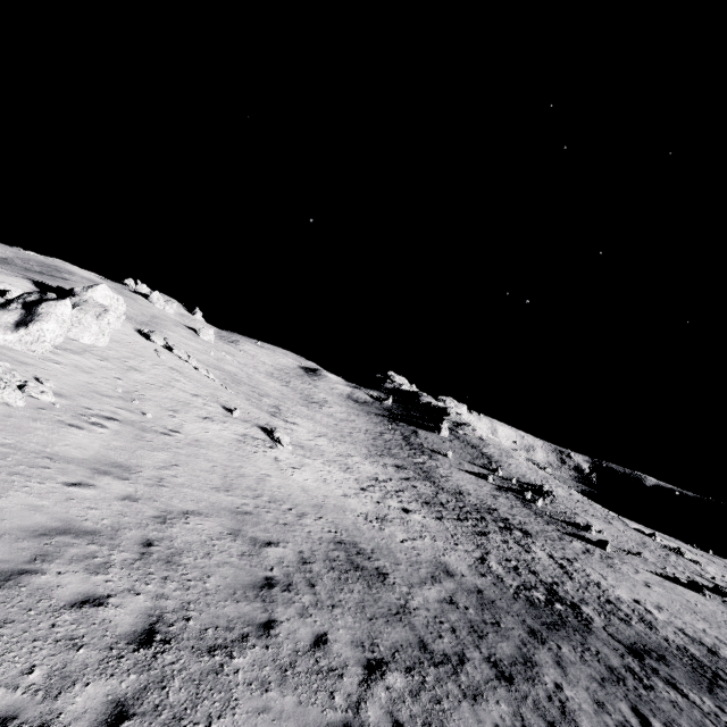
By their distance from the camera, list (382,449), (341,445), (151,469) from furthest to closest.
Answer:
(382,449), (341,445), (151,469)

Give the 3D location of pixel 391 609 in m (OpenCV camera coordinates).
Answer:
(0.77, 6.82, 10.09)

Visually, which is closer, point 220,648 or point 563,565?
point 220,648

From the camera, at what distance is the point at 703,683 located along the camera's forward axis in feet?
45.1

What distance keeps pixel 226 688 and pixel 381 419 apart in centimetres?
7179

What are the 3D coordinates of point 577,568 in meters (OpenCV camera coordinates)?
(15.03, 14.39, 25.52)

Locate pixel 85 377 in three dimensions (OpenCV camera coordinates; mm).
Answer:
(-12112, 619, 15852)

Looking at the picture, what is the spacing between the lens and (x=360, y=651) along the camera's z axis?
7426 millimetres

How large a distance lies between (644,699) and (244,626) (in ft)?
39.5

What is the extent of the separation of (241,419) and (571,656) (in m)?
20.0

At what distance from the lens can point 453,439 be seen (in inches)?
3051

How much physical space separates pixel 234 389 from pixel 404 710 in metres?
31.5

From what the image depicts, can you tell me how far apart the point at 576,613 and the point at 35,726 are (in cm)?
2002

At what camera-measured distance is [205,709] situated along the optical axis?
4656mm

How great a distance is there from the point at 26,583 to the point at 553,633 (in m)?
15.7

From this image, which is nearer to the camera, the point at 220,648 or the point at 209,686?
the point at 209,686

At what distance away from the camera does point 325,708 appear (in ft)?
18.1

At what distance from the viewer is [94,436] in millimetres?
11578

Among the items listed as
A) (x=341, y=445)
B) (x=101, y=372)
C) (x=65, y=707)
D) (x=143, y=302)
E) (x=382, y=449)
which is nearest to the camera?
(x=65, y=707)

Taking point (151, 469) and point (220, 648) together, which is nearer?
point (220, 648)

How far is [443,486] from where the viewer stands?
38.9 metres

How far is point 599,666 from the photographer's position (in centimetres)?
1173

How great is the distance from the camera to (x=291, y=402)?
53.7 m
